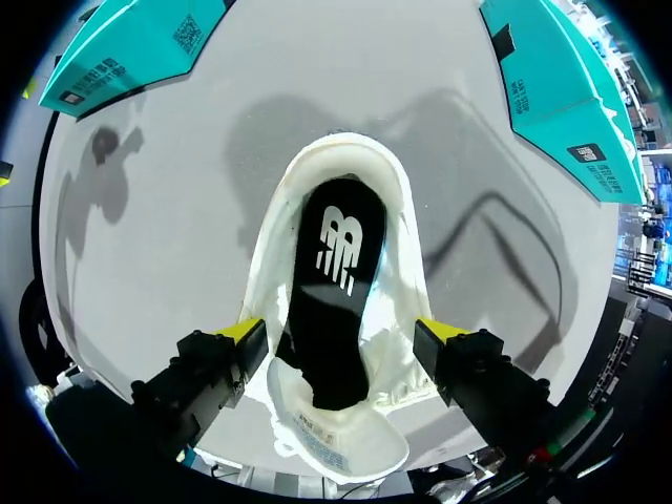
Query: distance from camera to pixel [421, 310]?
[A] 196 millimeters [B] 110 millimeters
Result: B
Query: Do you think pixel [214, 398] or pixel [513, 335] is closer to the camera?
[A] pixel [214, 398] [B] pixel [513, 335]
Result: A
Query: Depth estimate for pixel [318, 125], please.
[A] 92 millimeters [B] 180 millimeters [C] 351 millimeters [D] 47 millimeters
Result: B
